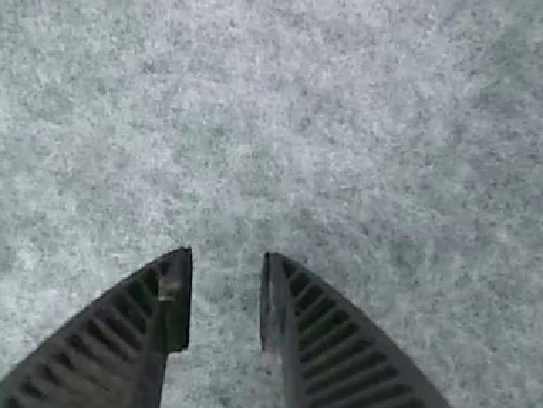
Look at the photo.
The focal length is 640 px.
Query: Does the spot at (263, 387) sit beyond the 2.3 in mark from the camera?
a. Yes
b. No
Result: a
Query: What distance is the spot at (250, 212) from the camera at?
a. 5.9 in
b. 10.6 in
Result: a
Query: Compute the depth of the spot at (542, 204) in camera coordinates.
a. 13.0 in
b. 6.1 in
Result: b
